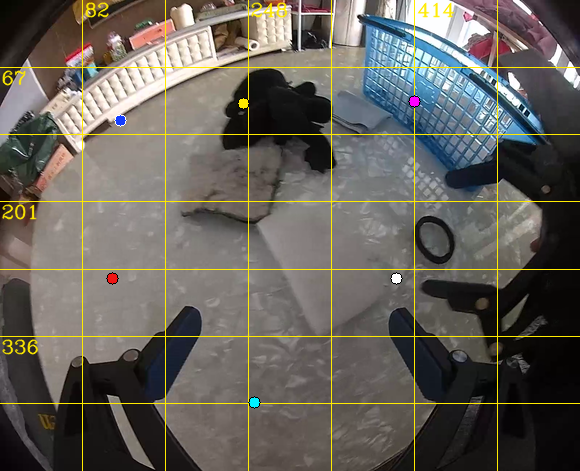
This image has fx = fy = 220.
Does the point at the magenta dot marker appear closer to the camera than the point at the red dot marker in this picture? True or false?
false
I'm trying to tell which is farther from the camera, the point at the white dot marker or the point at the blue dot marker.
the point at the blue dot marker
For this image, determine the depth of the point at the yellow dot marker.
0.206 meters
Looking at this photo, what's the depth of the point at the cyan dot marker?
0.131 meters
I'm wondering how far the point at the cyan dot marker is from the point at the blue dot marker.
0.472 meters
